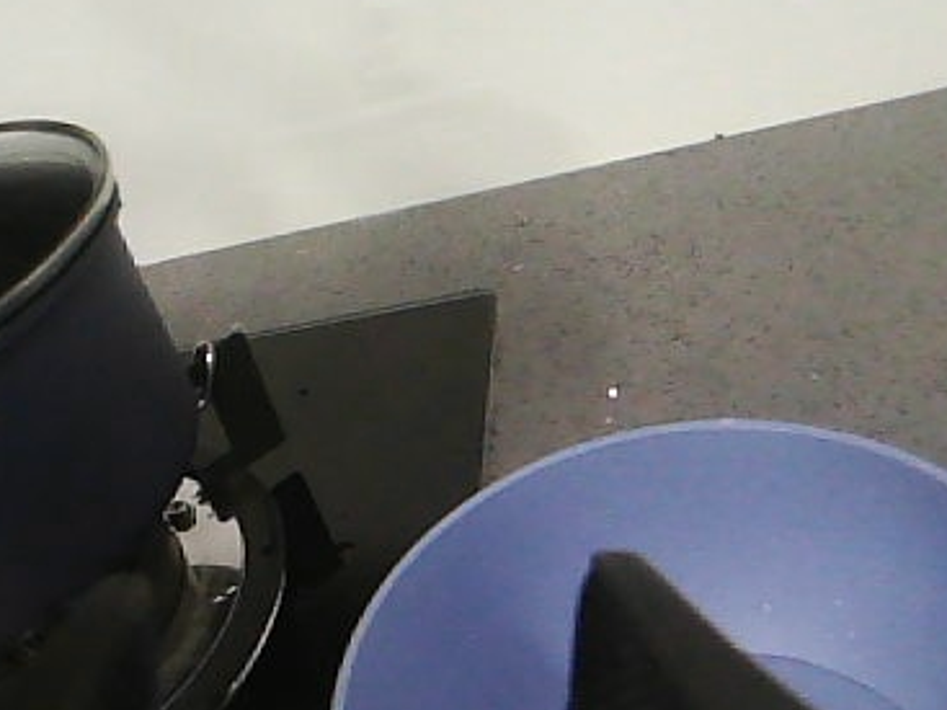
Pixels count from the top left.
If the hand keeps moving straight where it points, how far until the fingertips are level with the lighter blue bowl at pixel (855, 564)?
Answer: Around 6.4 inches forward.
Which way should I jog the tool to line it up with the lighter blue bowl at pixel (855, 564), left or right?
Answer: I'd say right.
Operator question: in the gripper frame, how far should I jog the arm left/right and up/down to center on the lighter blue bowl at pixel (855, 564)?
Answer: Go 4.6 inches right and 3.6 inches down.
